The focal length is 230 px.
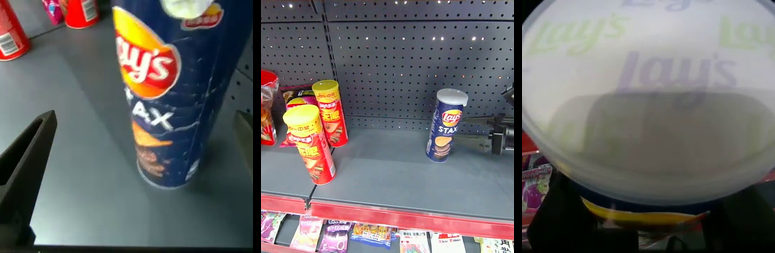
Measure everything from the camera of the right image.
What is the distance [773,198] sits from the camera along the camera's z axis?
1.14 m

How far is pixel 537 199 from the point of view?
660mm

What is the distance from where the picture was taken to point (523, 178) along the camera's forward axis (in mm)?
690

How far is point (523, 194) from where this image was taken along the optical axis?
66.6 centimetres
